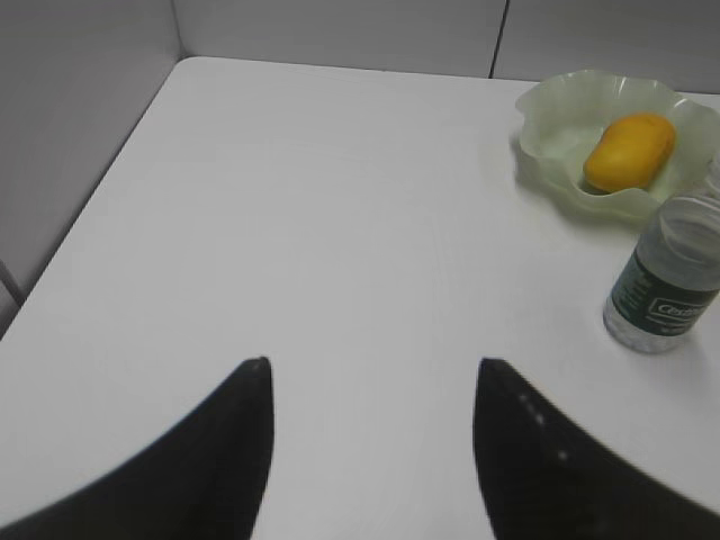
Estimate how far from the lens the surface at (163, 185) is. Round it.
54 centimeters
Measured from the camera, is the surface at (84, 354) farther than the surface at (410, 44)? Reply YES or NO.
NO
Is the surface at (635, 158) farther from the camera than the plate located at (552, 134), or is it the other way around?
the plate located at (552, 134)
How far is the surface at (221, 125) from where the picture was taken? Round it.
61 centimeters
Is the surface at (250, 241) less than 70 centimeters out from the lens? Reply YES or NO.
YES
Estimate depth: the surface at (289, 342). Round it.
42 centimeters
